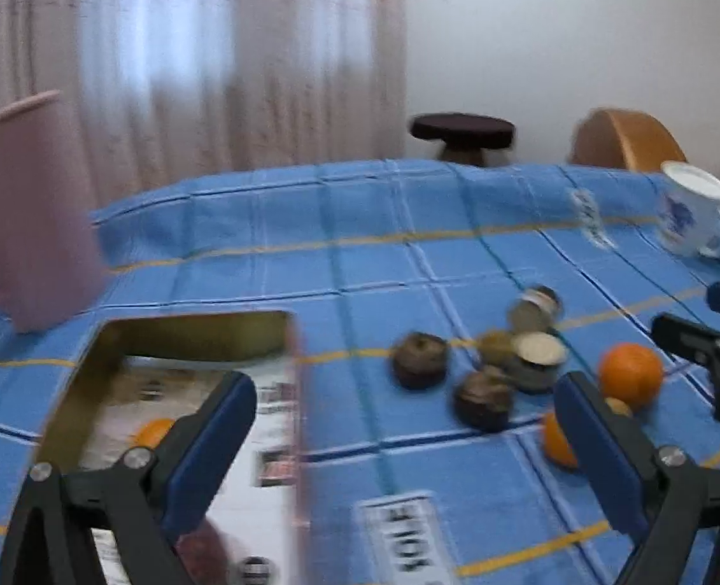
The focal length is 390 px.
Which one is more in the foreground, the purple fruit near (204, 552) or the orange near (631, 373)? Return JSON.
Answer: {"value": "purple fruit"}
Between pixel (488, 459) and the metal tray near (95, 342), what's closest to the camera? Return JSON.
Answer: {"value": "pixel (488, 459)"}
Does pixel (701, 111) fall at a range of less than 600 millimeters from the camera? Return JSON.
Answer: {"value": false}
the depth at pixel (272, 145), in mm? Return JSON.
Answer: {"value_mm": 1359}
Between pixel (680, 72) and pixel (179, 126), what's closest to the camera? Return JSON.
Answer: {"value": "pixel (179, 126)"}
